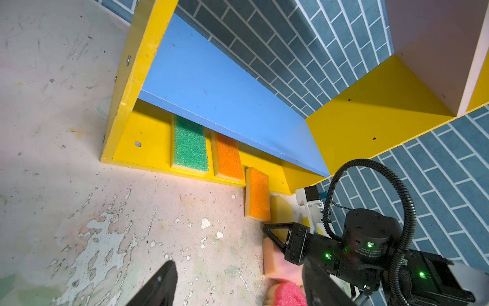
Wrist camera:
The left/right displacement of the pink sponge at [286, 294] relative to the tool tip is 9 centimetres to the right.
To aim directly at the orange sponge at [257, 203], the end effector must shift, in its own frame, down.
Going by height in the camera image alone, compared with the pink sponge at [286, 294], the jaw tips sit higher.
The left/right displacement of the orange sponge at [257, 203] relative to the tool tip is 5 centimetres to the right.
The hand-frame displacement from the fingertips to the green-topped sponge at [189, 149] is 9 centimetres to the left, 3 centimetres down and 25 centimetres forward.
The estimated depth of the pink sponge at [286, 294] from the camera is 33 centimetres.
